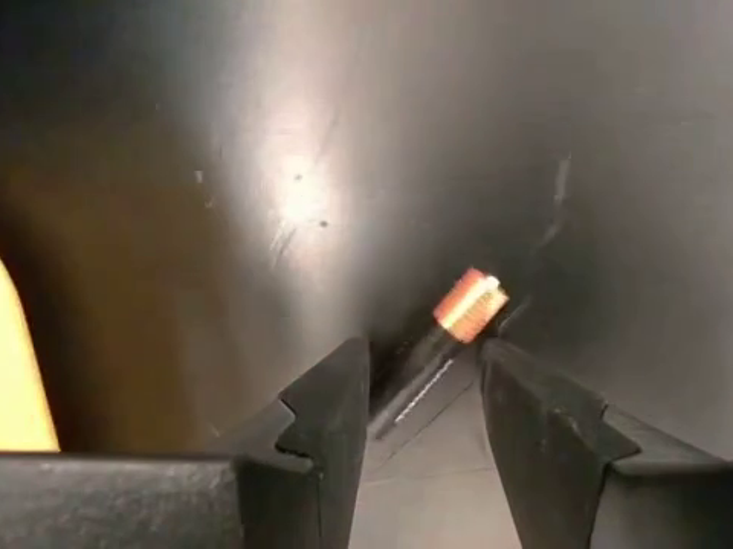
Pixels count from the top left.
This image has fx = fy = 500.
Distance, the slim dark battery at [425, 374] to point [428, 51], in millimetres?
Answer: Looks like 71mm.
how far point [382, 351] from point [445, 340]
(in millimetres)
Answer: My estimate is 15mm.
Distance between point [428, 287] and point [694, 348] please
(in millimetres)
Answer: Straight line: 60mm.
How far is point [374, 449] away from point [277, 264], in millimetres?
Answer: It comes to 51mm.
